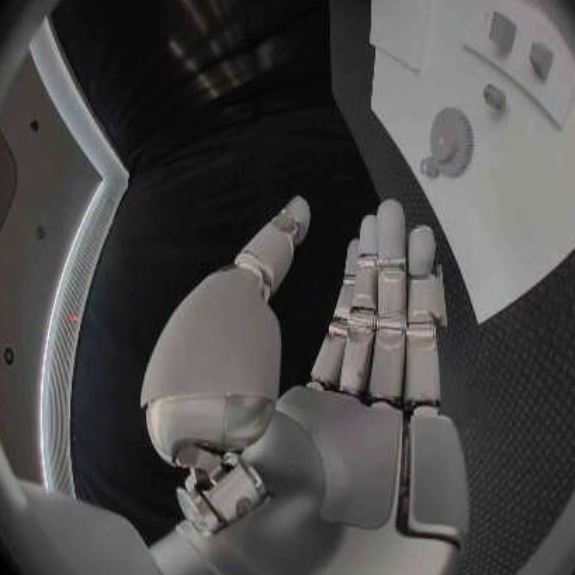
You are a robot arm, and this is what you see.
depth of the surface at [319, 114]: 119.3 cm
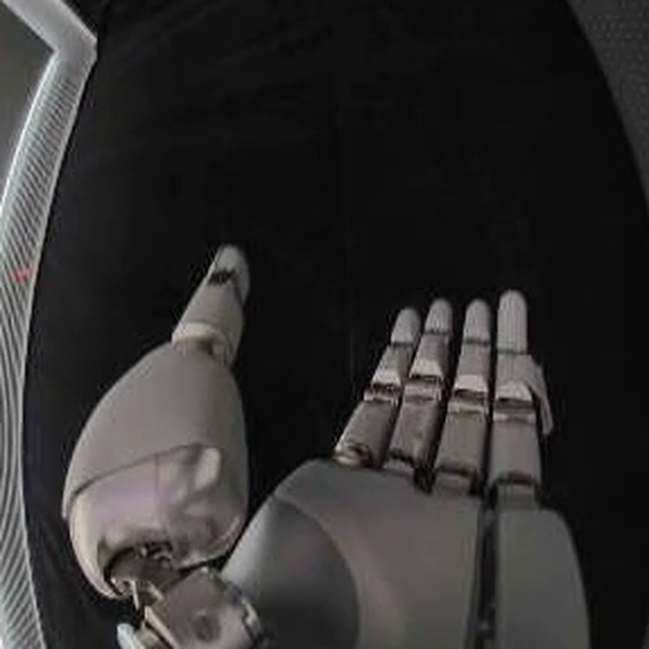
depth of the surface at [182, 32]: 104.5 cm
